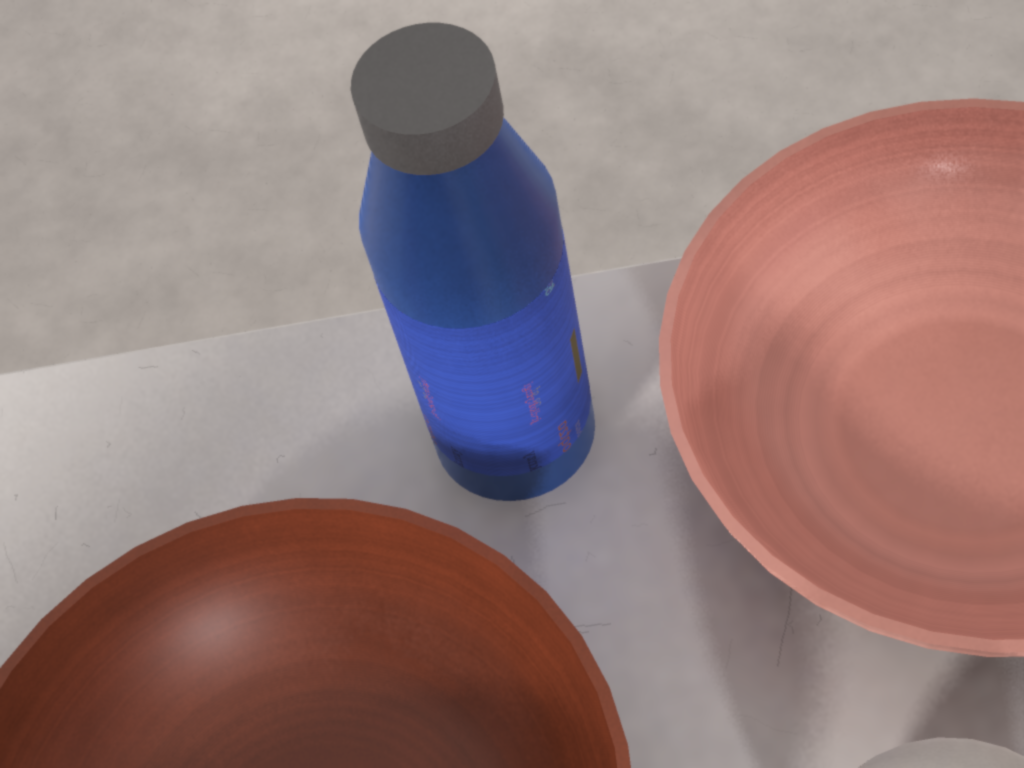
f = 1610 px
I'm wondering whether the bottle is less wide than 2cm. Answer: no
